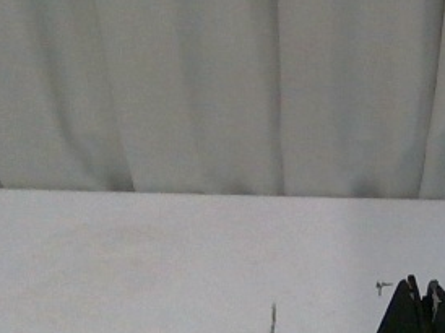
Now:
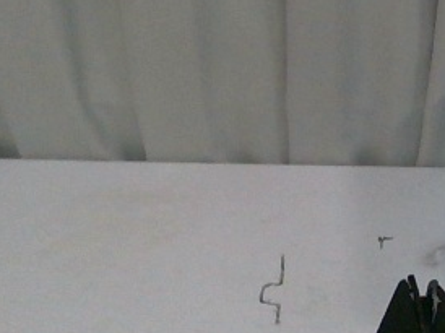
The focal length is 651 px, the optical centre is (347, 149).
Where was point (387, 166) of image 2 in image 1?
[387, 199]
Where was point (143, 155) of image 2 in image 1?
[131, 185]
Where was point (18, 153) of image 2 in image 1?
[0, 182]
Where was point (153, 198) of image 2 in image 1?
[139, 236]
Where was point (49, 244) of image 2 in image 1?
[27, 289]
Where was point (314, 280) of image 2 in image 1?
out of view
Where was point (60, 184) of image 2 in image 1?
[43, 218]
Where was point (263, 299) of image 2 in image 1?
out of view
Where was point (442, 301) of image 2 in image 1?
on the gripper
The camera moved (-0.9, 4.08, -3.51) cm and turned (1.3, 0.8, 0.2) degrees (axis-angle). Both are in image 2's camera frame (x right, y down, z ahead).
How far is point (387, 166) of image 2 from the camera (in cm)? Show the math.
Same point in image 1: (387, 199)
Lens distortion: small
Corrected for the turn = (387, 199) rotated by (-1.3, -0.8, -0.2) degrees = (378, 214)
Disparity in y = 214 - 166 = 48 px
Pixels from centre = 214 - 149 = 65 px
Depth = (focal length * move down - pixels from centre * move ahead) / disparity = (651 * 4.08 - 65 * (-3.51)) / 48 = (2656.08 - (-228.15)) / 48 = 2884.23 / 48 = 60.1 cm
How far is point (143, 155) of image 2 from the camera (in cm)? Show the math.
Same point in image 1: (131, 185)
Lens distortion: small
Corrected for the turn = (131, 185) rotated by (-1.3, -0.8, -0.2) degrees = (121, 201)
Disparity in y = 201 - 155 = 46 px
Pixels from centre = 201 - 149 = 52 px
Depth = (focal length * move down - pixels from centre * move ahead) / disparity = (651 * 4.08 - 52 * (-3.51)) / 46 = (2656.08 - (-182.52)) / 46 = 2838.6 / 46 = 61.7 cm
